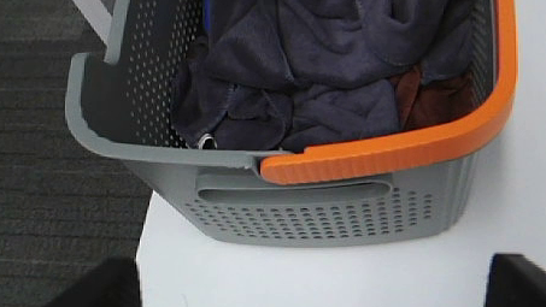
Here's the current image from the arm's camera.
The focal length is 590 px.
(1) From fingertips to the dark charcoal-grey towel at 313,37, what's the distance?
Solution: Roughly 407 mm.
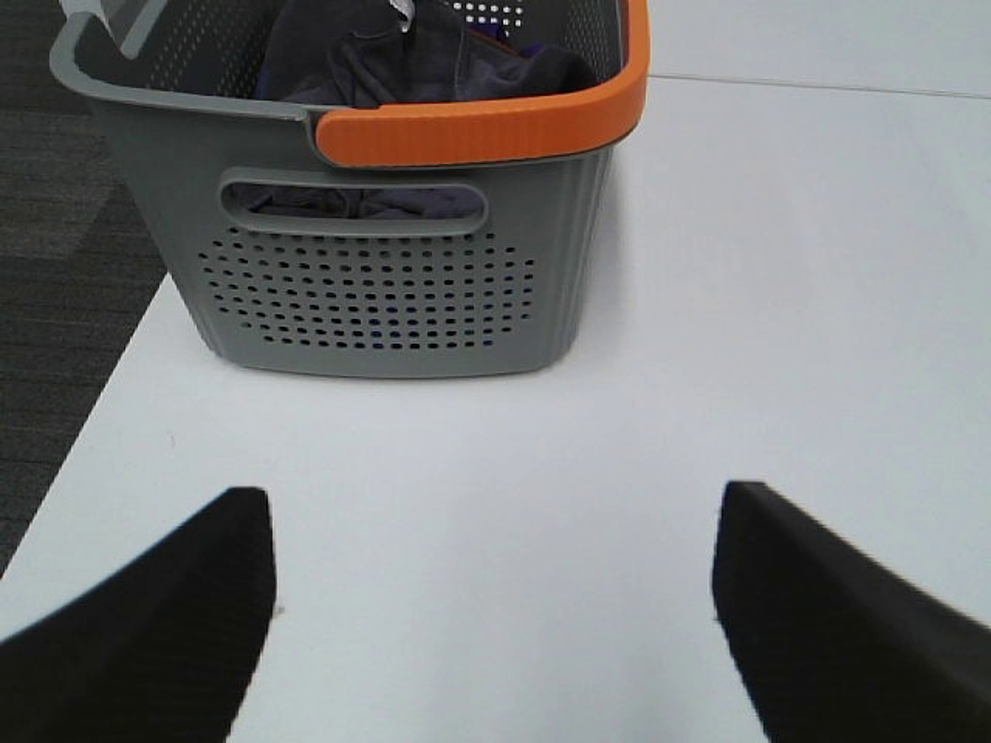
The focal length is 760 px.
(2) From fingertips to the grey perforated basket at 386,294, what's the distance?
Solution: Roughly 284 mm.
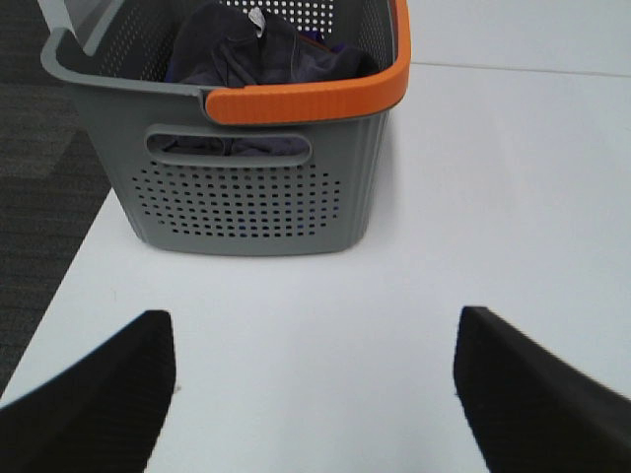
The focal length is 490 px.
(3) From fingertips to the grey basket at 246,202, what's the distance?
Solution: Roughly 289 mm.
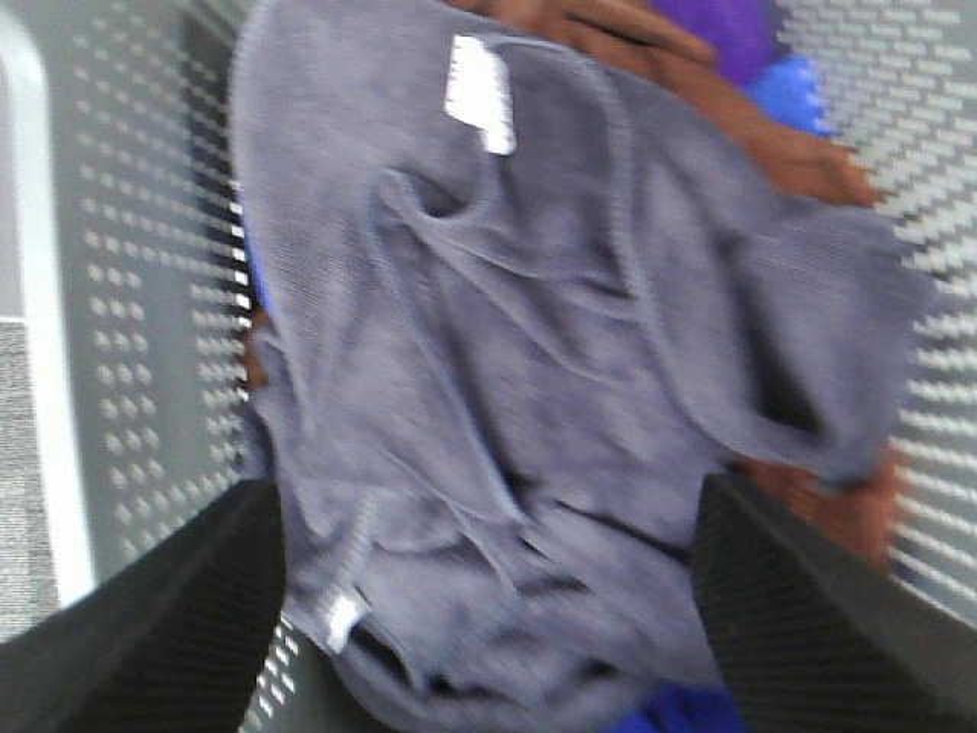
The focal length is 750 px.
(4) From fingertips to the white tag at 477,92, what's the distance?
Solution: Roughly 159 mm.
